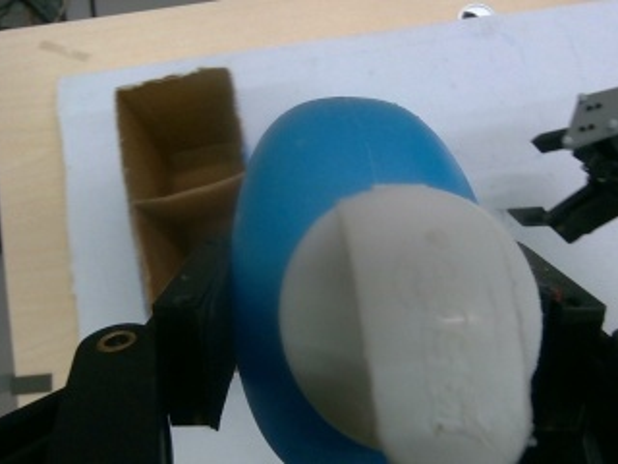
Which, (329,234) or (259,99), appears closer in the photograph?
(329,234)

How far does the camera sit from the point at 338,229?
6.2 cm

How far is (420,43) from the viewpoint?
0.551m

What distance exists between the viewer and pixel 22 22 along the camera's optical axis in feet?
3.771

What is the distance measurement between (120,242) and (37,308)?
0.126 meters

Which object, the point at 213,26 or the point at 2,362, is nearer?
the point at 213,26

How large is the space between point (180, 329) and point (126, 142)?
1.075 feet

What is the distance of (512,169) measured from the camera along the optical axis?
52.5cm

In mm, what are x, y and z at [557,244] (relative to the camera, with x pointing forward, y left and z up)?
(514, -309, -16)

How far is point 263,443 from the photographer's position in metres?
0.469

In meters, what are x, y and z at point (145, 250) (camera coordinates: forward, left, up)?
(0.345, 0.133, -0.015)

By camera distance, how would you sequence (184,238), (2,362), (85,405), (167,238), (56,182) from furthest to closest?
(2,362)
(56,182)
(184,238)
(167,238)
(85,405)

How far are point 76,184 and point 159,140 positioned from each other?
137 mm

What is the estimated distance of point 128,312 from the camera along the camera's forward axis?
49.4 cm

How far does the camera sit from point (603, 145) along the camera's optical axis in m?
0.326

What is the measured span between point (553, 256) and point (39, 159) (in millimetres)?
652

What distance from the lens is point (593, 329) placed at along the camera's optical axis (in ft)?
0.232

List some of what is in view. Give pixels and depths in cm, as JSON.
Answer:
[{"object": "bottle", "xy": [342, 223], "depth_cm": 6.2}, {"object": "box", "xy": [182, 165], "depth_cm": 51.1}]
